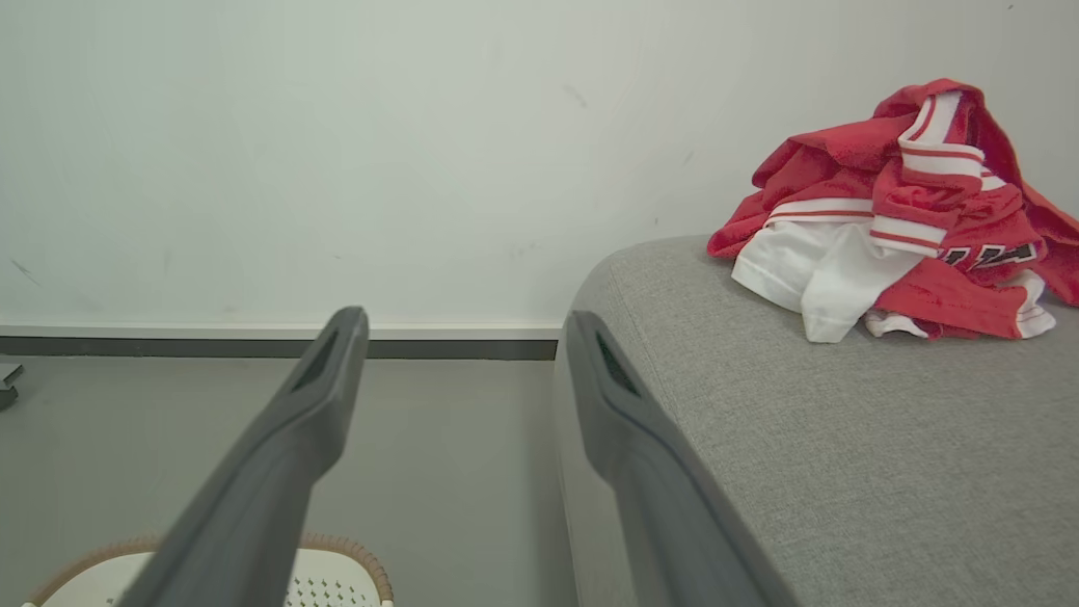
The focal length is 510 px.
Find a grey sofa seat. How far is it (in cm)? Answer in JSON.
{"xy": [850, 480], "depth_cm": 24.1}
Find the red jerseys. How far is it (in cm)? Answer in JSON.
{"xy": [910, 210], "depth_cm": 27.9}
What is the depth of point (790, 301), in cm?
34.7
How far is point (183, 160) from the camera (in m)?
0.731
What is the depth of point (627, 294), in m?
0.435
